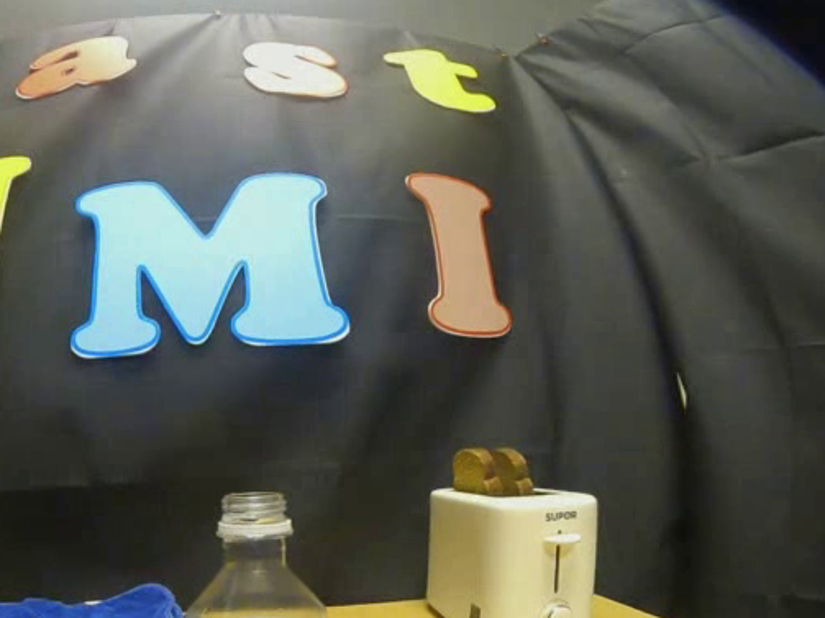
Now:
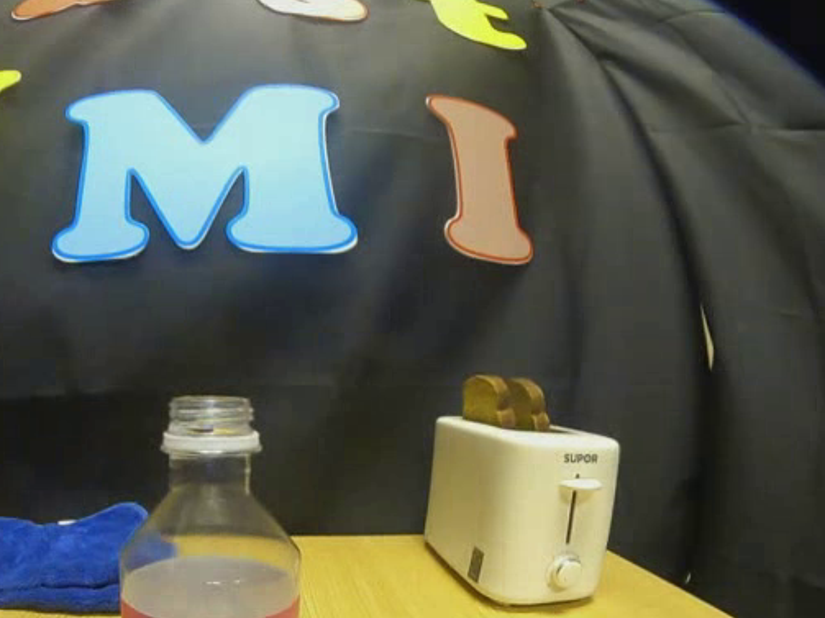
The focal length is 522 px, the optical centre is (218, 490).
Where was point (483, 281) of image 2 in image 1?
[465, 355]
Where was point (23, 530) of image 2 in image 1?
[55, 609]
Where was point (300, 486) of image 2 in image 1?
[313, 561]
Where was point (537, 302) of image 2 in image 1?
[516, 369]
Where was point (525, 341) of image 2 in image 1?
[507, 409]
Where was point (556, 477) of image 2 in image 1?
[541, 535]
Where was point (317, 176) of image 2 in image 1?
[310, 267]
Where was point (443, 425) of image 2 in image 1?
[437, 497]
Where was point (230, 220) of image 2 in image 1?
[234, 315]
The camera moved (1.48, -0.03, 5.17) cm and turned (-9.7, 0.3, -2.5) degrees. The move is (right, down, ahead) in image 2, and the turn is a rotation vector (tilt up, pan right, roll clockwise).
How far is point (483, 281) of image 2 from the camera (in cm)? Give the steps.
In image 1: (465, 355)
Lens distortion: too large to triangulate
Depth ≈ 53.9 cm
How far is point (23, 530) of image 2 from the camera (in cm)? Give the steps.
In image 1: (55, 609)
Lens distortion: too large to triangulate
Depth ≈ 51.0 cm
